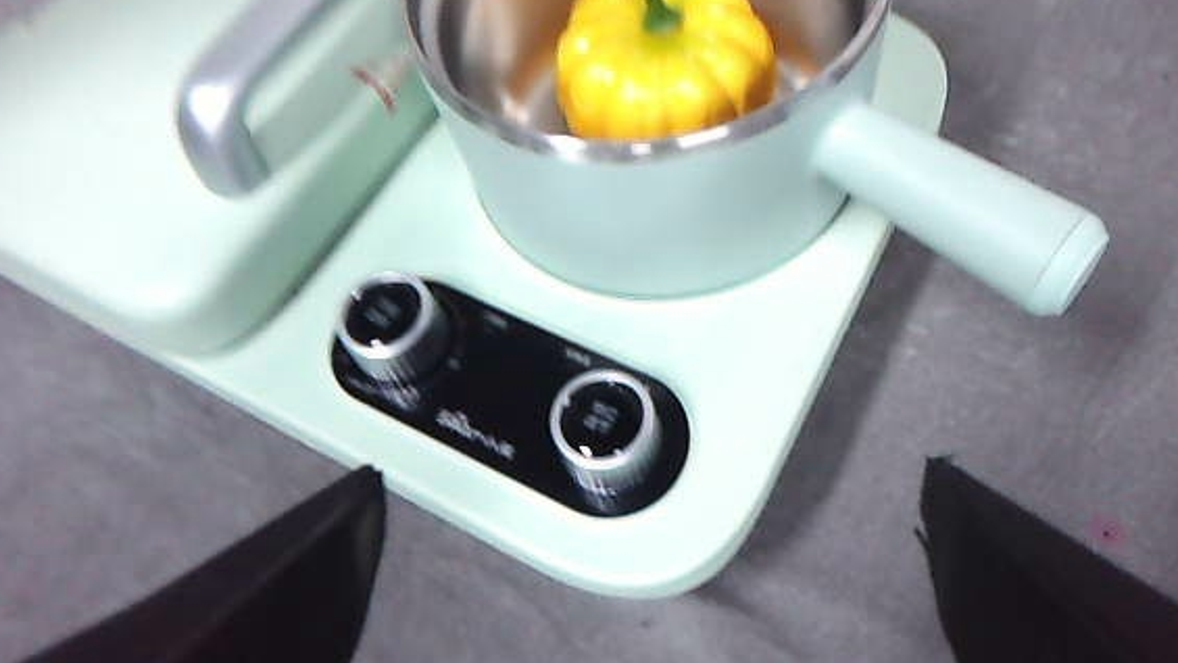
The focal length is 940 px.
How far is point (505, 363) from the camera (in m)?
0.32
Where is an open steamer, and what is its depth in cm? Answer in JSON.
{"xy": [645, 169], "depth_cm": 26.8}
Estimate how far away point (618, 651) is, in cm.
32.4
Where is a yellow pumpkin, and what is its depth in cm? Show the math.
Position in the image: (666, 48)
Endpoints: (556, 55), (774, 45)
Span in pixels = sqrt((774 - 556)^2 + (55 - 45)^2) = 218 px
True span ≈ 7.8 cm
Depth = focal length * true span / span in pixels = 940 * 7.8 / 218 = 33.6 cm
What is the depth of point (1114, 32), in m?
0.45
